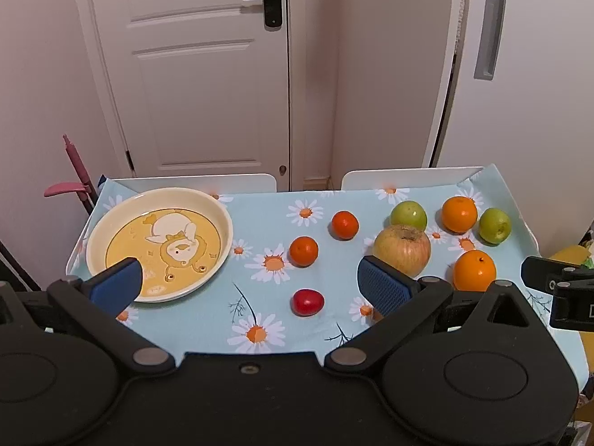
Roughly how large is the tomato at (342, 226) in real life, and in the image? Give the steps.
Real size ~ 3.7 cm
Opposite edges: (334, 235), (354, 215)
Size in the image = sqrt((354 - 334)**2 + (235 - 215)**2) = 28 px
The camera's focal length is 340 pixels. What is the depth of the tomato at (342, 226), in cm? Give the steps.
Distance = focal length * real size / size in the image = 340 * 3.7 / 28 = 44.9 cm
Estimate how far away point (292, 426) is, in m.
0.043
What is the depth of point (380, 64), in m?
0.769
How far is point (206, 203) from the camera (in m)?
0.485
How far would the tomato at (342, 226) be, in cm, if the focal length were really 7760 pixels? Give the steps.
Distance = focal length * real size / size in the image = 7760 * 3.7 / 28 = 1025.4 cm
